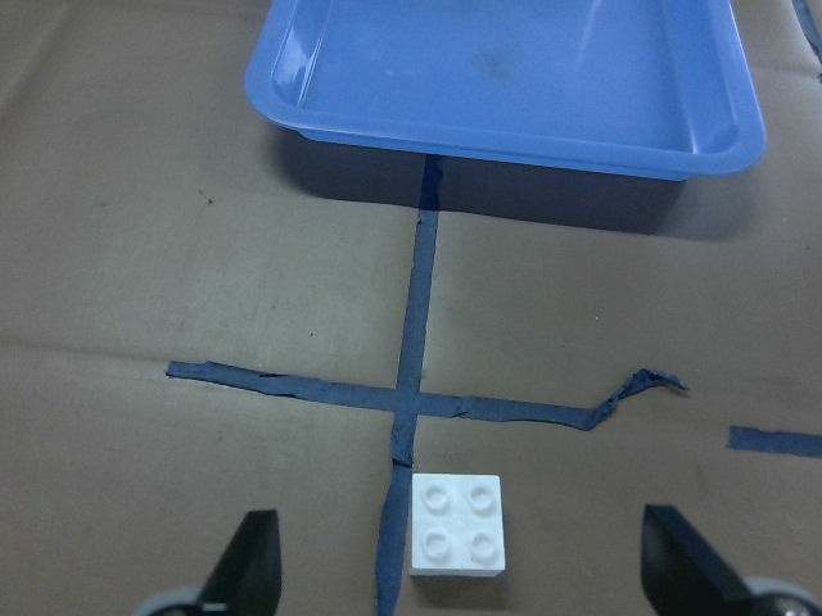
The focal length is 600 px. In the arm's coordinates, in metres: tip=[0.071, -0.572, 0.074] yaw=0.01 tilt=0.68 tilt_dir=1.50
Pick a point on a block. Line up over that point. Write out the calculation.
Block: at (459, 526)
Where the gripper would land: (441, 557)
Offset right in the image ≈ 0.006 m
Offset up in the image ≈ 0.010 m
Image right, in the arm's axes = (cos(yaw), sin(yaw)) = (cos(0.01), sin(0.01)) = (1.000, 0.010)
Image up, in the arm's axes = (-sin(yaw), cos(yaw)) = (-0.010, 1.000)
Move = offset right × image right + offset up × image up = 0.006 × (1.000, 0.010) + 0.010 × (-0.010, 1.000) = (0.006, 0.010) m
New position = tip + move = (0.071, -0.572) + (0.006, 0.010) = (0.077, -0.562) m
Length of the move = √(0.006² + 0.010²) = 0.012 m
Lined up before the move (within 0.02 m)? 0.012 < 0.02, so yes
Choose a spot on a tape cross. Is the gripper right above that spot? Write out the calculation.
Tape cross: at (409, 404)
Where the gripper would land: (441, 557)
Offset right in the image ≈ -0.009 m
Offset up in the image ≈ 0.064 m
Image right, in the arm's axes = (cos(yaw), sin(yaw)) = (cos(0.01), sin(0.01)) = (1.000, 0.010)
Image up, in the arm's axes = (-sin(yaw), cos(yaw)) = (-0.010, 1.000)
Move = offset right × image right + offset up × image up = -0.009 × (1.000, 0.010) + 0.064 × (-0.010, 1.000) = (-0.010, 0.064) m
New position = tip + move = (0.071, -0.572) + (-0.010, 0.064) = (0.061, -0.508) m
Length of the move = √((-0.010)² + 0.064²) = 0.065 m
Lined up (within 0.02 m)? 0.065 ≥ 0.02, so no
